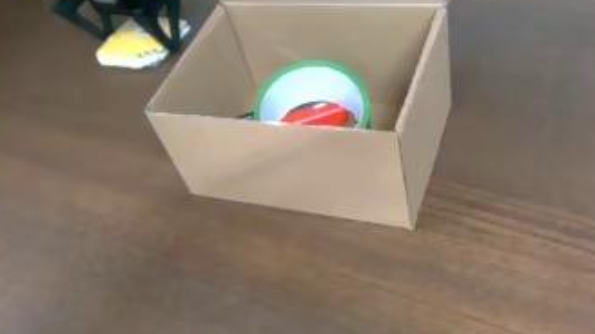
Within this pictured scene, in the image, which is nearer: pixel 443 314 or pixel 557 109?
pixel 443 314

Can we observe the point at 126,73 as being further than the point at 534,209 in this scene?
Yes

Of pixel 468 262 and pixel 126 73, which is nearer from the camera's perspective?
pixel 468 262

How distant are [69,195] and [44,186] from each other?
0.036 meters

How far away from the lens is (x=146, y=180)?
53.1 cm

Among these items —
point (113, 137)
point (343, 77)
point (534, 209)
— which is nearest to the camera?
point (534, 209)

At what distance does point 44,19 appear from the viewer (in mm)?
792

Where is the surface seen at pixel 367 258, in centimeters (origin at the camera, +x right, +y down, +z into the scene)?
(5.0, 6.6, 42.1)

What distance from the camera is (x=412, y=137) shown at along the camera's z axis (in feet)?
1.302

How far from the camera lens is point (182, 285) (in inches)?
17.41

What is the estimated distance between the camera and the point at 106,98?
63.3cm

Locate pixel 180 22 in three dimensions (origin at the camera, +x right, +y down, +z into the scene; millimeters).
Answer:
(-137, -168, 692)

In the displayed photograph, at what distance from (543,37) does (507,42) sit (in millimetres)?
32

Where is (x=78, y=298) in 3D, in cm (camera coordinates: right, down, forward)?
(-17.1, 10.3, 45.7)

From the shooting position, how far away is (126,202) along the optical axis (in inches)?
20.33

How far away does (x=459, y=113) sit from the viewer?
497 mm

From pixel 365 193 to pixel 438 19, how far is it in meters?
0.136

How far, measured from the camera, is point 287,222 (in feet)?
1.508

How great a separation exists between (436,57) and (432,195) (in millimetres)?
102

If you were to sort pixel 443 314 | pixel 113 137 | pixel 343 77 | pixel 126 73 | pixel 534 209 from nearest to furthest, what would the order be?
pixel 443 314, pixel 534 209, pixel 343 77, pixel 113 137, pixel 126 73

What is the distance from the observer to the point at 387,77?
0.496 m

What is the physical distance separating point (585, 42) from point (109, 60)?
1.607ft

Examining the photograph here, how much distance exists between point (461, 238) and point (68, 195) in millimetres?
353
